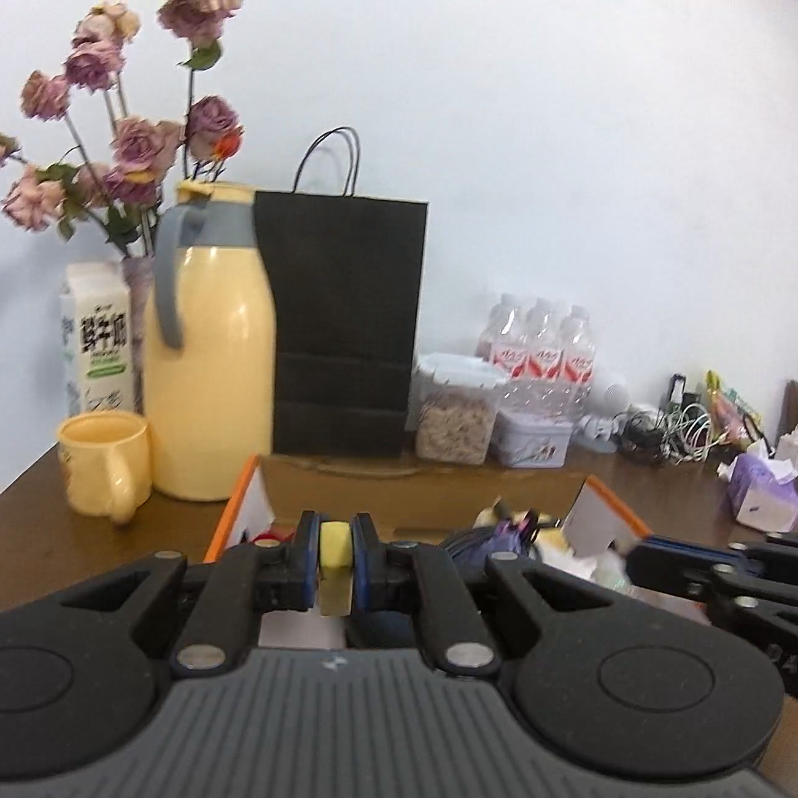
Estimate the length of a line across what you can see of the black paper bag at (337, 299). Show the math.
Real span ≈ 32.6 cm
Endpoints: (332, 453), (341, 195)
Span in pixels = √((341 - 332)² + (453 - 195)²) = 258 px
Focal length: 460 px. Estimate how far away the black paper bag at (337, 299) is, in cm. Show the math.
Distance = focal length · real span / span in pixels = 460 · 32.6 / 258 = 58.1 cm
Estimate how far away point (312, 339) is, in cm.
56.0
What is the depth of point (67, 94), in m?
0.38
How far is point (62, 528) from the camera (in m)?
0.37
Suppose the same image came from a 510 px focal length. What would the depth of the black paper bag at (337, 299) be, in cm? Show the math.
Distance = focal length · real span / span in pixels = 510 · 32.6 / 258 = 64.4 cm
